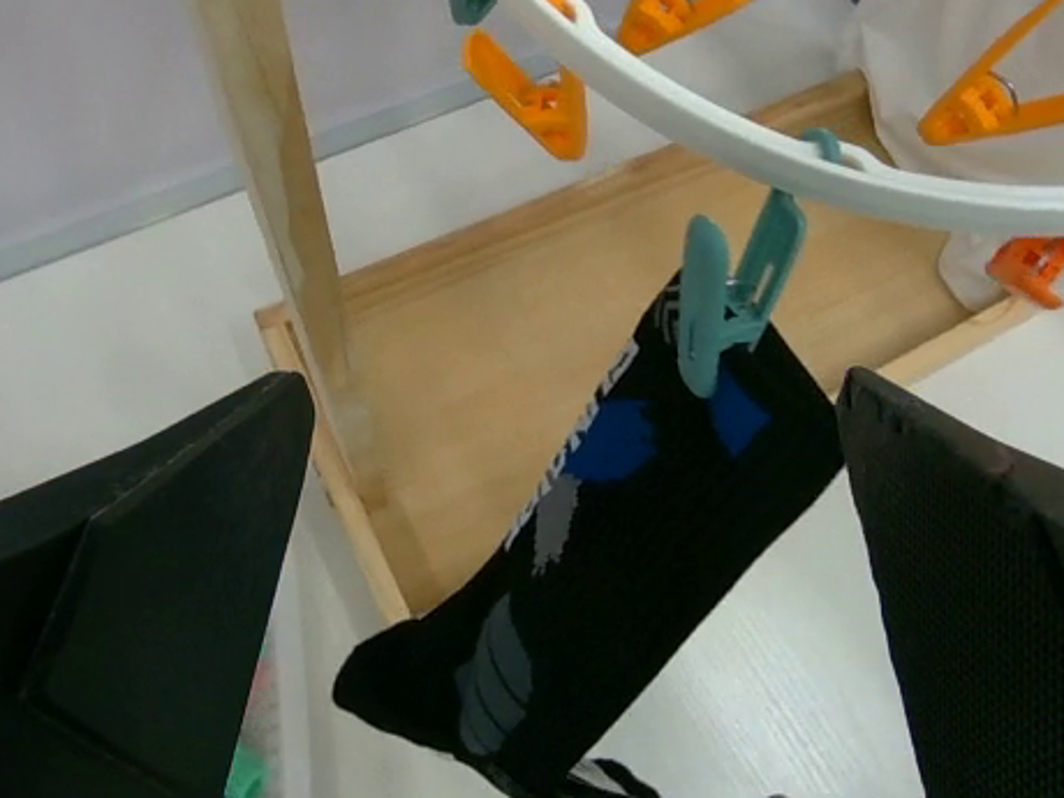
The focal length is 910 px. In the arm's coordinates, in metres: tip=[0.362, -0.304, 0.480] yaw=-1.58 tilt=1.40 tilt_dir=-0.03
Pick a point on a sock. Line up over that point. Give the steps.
Sock: at (669, 489)
Spot straight below the gripper: (516, 596)
Offset right in the picture ≈ 0.041 m
Offset up in the picture ≈ 0.020 m
Picture right, in the arm's axes = (cos(yaw), sin(yaw)) = (cos(-1.58), sin(-1.58)) = (-0.009, -1.000)
Picture up, in the arm's axes = (-sin(yaw), cos(yaw)) = (1.000, -0.009)
Move = offset right · picture right + offset up · picture up = 0.041 · (-0.009, -1.000) + 0.020 · (1.000, -0.009) = (0.020, -0.041) m
Target = tip + move = (0.362, -0.304) + (0.020, -0.041) = (0.382, -0.345) m
Distance to move = √(0.020² + (-0.041)²) = 0.046 m
Lined up before moving (within 0.02 m)? 0.046 ≥ 0.02, so no
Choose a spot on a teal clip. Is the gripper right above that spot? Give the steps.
Teal clip: at (725, 311)
Spot straight below the gripper: (516, 596)
Offset right in the picture ≈ 0.048 m
Offset up in the picture ≈ 0.055 m
Picture right, in the arm's axes = (cos(yaw), sin(yaw)) = (cos(-1.58), sin(-1.58)) = (-0.009, -1.000)
Picture up, in the arm's axes = (-sin(yaw), cos(yaw)) = (1.000, -0.009)
Move = offset right · picture right + offset up · picture up = 0.048 · (-0.009, -1.000) + 0.055 · (1.000, -0.009) = (0.055, -0.048) m
Target = tip + move = (0.362, -0.304) + (0.055, -0.048) = (0.417, -0.352) m
Distance to move = √(0.055² + (-0.048)²) = 0.073 m
Lined up (within 0.02 m)? 0.073 ≥ 0.02, so no
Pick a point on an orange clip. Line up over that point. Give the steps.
Orange clip: at (1023, 264)
Spot straight below the gripper: (516, 596)
Offset right in the picture ≈ 0.126 m
Offset up in the picture ≈ 0.065 m
Picture right, in the arm's axes = (cos(yaw), sin(yaw)) = (cos(-1.58), sin(-1.58)) = (-0.009, -1.000)
Picture up, in the arm's axes = (-sin(yaw), cos(yaw)) = (1.000, -0.009)
Move = offset right · picture right + offset up · picture up = 0.126 · (-0.009, -1.000) + 0.065 · (1.000, -0.009) = (0.064, -0.127) m
Target = tip + move = (0.362, -0.304) + (0.064, -0.127) = (0.426, -0.431) m
Distance to move = √(0.064² + (-0.127)²) = 0.142 m
Lined up before moving (within 0.02 m)? 0.142 ≥ 0.02, so no
